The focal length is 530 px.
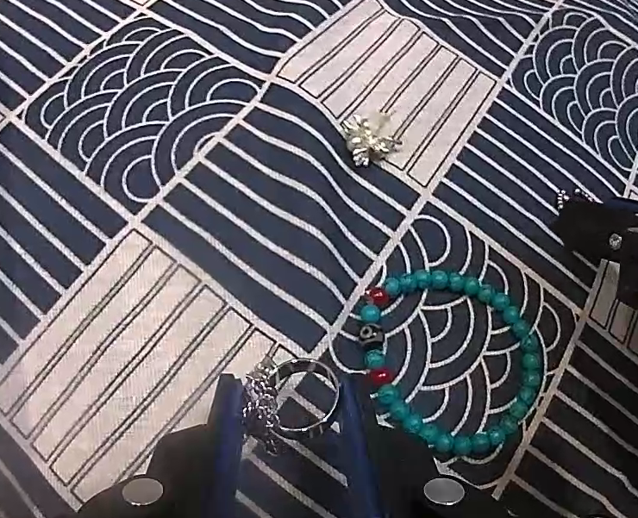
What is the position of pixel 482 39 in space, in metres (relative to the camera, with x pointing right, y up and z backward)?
(0.077, 0.102, -0.225)

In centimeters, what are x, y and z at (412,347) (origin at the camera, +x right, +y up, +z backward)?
(2.9, -2.8, -16.4)

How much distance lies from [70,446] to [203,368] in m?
0.047

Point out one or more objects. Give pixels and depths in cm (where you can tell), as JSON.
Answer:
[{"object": "silver ring", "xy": [303, 402]}, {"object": "small pearl brooch", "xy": [371, 140], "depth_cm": 19.1}, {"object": "turquoise bead bracelet", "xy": [457, 359]}]

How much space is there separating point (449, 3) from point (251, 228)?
0.157m

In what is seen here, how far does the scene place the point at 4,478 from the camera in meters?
0.128

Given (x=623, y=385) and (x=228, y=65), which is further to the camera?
(x=228, y=65)

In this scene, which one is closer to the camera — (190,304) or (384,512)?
(384,512)

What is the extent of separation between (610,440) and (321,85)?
6.70 inches

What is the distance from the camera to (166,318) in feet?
0.510

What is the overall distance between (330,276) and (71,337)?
8.3 centimetres

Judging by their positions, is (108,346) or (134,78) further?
(134,78)

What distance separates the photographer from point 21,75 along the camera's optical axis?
0.609 ft

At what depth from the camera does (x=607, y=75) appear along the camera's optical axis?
0.739 ft

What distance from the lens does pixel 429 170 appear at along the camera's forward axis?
19.2cm

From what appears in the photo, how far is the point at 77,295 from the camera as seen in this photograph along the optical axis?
0.154 m

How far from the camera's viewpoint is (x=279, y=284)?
0.542 ft

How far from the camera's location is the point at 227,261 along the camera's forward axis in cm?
16.6
